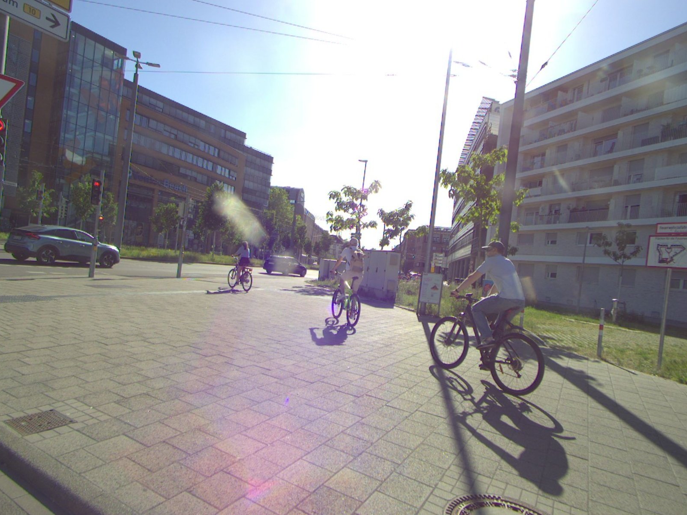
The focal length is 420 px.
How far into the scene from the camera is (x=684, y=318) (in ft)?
99.5

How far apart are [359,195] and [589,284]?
26.0 meters

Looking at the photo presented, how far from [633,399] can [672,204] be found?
34373 mm

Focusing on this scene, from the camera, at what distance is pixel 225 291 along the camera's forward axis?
13.8 meters

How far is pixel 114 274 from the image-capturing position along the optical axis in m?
16.8

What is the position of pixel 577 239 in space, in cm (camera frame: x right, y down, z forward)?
(2122, -157, 3903)

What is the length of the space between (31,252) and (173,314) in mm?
11252

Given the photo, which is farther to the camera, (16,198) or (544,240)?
(16,198)

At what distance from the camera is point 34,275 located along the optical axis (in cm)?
1320

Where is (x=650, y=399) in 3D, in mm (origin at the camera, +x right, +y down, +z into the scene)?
(4041, 1800, 5633)

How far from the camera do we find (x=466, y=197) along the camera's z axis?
14.9 metres

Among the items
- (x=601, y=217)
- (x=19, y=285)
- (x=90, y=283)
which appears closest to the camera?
(x=19, y=285)

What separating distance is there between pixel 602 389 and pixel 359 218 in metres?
19.3

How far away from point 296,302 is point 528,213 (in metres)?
39.8

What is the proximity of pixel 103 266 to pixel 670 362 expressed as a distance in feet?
65.6

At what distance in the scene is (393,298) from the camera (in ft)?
54.2

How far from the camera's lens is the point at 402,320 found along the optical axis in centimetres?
1117

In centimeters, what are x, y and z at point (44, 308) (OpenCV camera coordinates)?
(-535, 88, 745)

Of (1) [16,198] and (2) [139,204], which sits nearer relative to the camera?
(1) [16,198]

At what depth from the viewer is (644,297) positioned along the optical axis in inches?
1312

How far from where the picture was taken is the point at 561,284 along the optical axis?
40.5 m

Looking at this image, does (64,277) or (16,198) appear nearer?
(64,277)

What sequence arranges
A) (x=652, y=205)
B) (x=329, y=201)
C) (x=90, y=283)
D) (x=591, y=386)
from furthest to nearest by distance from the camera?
1. (x=652, y=205)
2. (x=329, y=201)
3. (x=90, y=283)
4. (x=591, y=386)
